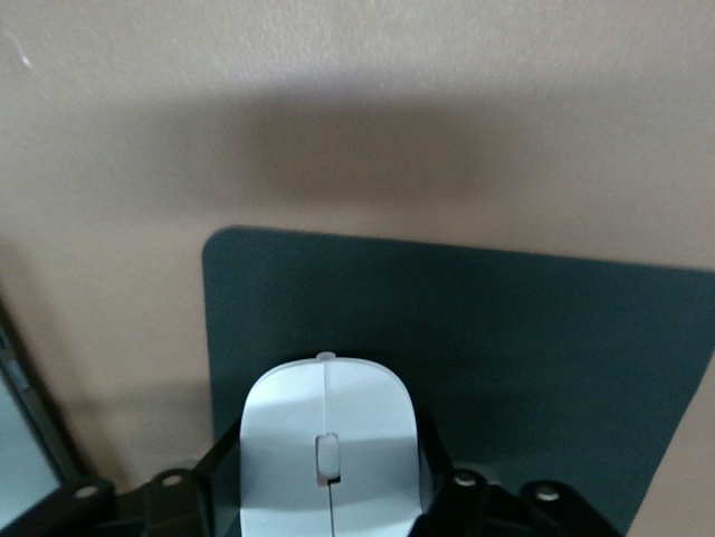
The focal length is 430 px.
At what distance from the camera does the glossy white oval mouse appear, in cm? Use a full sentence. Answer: The photo places the glossy white oval mouse at a depth of 13.1 centimetres.
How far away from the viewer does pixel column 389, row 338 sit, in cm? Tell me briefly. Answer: The depth of pixel column 389, row 338 is 13.7 centimetres.
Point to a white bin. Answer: I don't see a white bin.
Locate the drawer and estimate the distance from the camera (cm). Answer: I'd need a view that shows the drawer, and this one doesn't.
